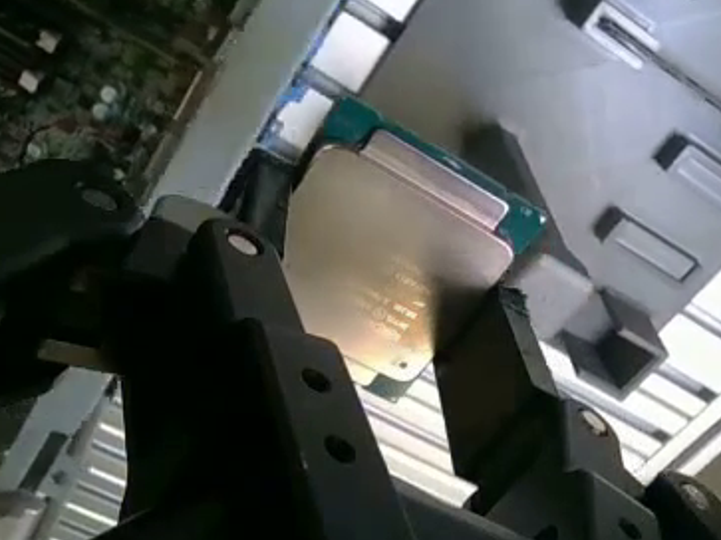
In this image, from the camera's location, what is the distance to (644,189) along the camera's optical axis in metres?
0.404

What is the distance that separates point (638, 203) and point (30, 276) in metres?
0.368

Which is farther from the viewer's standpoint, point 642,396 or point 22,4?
point 642,396

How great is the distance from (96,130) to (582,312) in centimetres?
27.5

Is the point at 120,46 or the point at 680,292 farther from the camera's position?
the point at 680,292

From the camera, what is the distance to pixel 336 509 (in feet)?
0.230

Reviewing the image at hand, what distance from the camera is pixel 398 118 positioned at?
1.265 ft

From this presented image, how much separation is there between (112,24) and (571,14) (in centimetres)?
20.7

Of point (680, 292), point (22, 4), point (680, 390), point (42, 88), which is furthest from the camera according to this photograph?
point (680, 390)

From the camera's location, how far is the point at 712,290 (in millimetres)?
444

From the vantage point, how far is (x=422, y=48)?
36.9 centimetres

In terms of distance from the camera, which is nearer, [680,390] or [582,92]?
[582,92]

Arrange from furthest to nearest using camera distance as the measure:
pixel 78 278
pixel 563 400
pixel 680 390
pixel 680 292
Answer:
pixel 680 390
pixel 680 292
pixel 563 400
pixel 78 278

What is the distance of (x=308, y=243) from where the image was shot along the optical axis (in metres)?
0.142

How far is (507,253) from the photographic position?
144 millimetres

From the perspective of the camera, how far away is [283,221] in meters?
0.128

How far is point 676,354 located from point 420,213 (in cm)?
37.7

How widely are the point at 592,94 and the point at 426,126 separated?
0.081 metres

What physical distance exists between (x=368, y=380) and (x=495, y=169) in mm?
216

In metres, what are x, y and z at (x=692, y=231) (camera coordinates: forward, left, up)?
(0.415, -0.175, 0.020)

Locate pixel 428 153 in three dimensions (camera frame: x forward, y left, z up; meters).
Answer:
(0.136, -0.012, 0.020)

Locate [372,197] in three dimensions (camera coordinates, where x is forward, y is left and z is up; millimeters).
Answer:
(137, -2, 13)

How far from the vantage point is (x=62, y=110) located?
0.364 m
